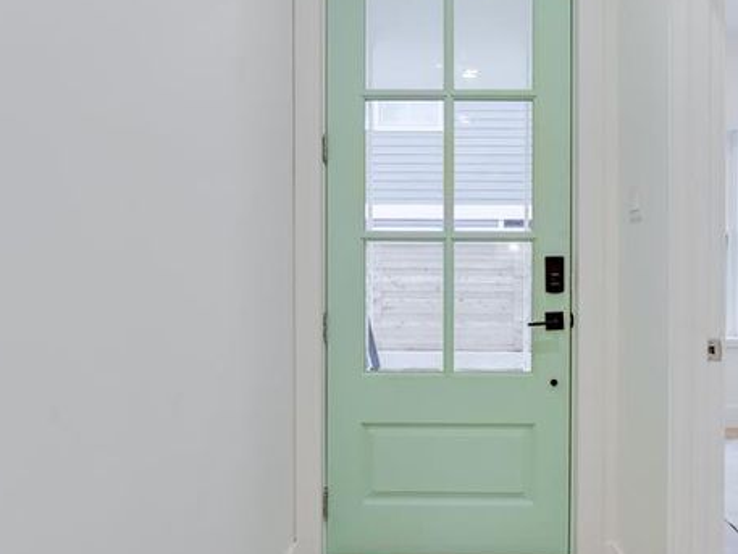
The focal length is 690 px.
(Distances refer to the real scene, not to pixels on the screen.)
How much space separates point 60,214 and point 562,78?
1846 mm

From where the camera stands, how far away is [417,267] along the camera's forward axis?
2.47m

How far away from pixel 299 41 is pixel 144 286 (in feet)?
4.59

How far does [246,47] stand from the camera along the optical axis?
6.07ft

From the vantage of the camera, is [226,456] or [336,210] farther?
[336,210]

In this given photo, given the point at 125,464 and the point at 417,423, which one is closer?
the point at 125,464

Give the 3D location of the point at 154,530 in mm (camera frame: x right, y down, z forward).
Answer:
(-381, 457, 1311)

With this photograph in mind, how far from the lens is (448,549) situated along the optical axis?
8.04 ft

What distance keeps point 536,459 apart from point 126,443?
1.59m

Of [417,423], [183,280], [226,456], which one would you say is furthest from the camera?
[417,423]

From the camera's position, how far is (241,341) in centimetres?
183

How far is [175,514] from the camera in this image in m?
1.40

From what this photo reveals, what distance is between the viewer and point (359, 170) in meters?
2.44

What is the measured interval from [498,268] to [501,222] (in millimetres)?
168

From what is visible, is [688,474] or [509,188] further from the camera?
[509,188]

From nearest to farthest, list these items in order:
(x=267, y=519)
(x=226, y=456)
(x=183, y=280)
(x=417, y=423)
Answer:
(x=183, y=280) < (x=226, y=456) < (x=267, y=519) < (x=417, y=423)

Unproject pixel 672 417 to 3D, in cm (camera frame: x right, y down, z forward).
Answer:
(79, 37, 172)

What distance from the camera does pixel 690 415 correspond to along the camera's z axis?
169cm

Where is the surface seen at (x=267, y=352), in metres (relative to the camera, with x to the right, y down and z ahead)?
(-0.29, 0.22, 2.08)

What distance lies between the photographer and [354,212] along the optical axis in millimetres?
2445

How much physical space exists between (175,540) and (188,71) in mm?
934

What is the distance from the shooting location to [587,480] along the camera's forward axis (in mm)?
2337

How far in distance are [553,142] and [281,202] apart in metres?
0.96
